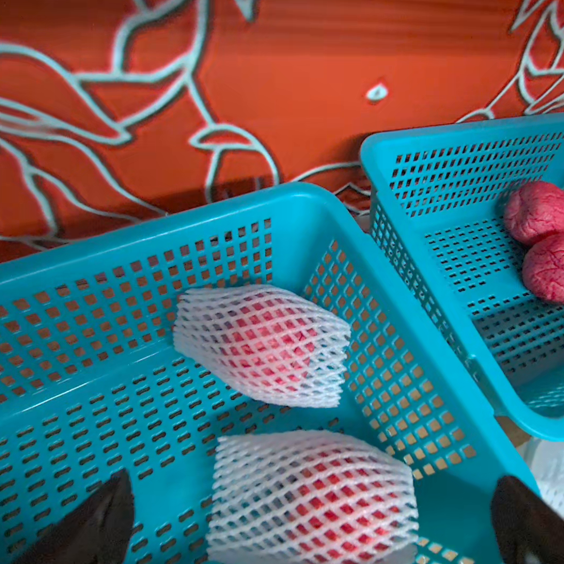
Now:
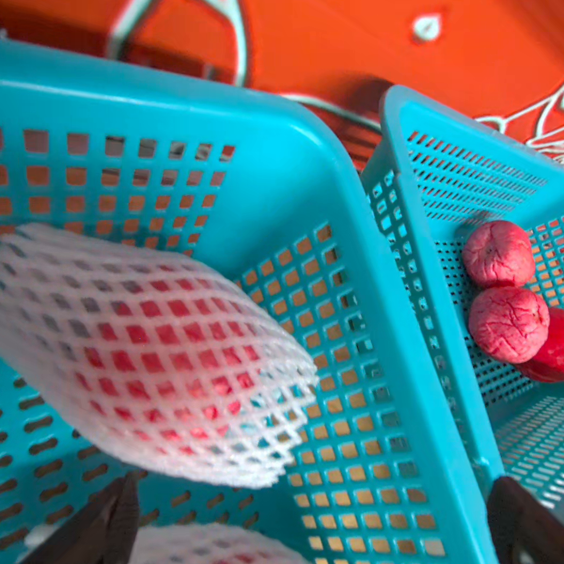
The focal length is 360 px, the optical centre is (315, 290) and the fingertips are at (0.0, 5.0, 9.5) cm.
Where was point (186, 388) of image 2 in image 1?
[280, 356]
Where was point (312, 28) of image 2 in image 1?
[304, 131]
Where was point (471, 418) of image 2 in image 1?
[460, 334]
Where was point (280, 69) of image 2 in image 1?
[296, 161]
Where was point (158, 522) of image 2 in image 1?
[278, 431]
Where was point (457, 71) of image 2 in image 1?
[418, 102]
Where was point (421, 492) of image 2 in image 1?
[428, 383]
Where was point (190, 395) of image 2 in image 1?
[283, 359]
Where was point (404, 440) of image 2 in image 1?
[410, 355]
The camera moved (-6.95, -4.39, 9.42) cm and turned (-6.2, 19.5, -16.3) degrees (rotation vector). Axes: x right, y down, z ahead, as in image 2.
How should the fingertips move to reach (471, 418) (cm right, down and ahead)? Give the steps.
Match in image 1: (460, 334)
Lens distortion: small
With the camera's turn undone = (460, 334) rotated by (6.2, -19.5, 16.3) degrees = (320, 313)
Disparity in x = 320 - 471 = -151 px
Pixels from centre = 320 - 315 = 5 px
Depth = (focal length * move right - pixels from centre * move ahead) / disparity = (360 * (-6.95) - 5 * 9.42) / (-151) = (-2502 - 47.1) / (-151) = -2549.1 / (-151) = 16.9 cm
Right of the camera ~ 7.3 cm
Down from the camera ~ 5.6 cm
Offset = (right, down, depth) - fingertips = (7.3, 5.6, 16.9) - (0.0, 5.0, 9.5) = (7.3, 0.6, 7.4) cm
Between the fingers? no
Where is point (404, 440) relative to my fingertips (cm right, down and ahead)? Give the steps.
Match in image 1: (410, 355)
Lens distortion: small
With the camera's turn undone = (410, 355) rotated by (6.2, -19.5, 16.3) degrees = (271, 321)
Disparity in x = 271 - 404 = -133 px
Pixels from centre = 271 - 315 = -44 px
Depth = (focal length * move right - pixels from centre * move ahead) / disparity = (360 * (-6.95) - (-44) * 9.42) / (-133) = (-2502 - (-414.48)) / (-133) = -2087.52 / (-133) = 15.7 cm
Right of the camera ~ 3.9 cm
Down from the camera ~ 6.1 cm
Offset = (right, down, depth) - fingertips = (3.9, 6.1, 15.7) - (0.0, 5.0, 9.5) = (3.9, 1.1, 6.2) cm
Between the fingers? no
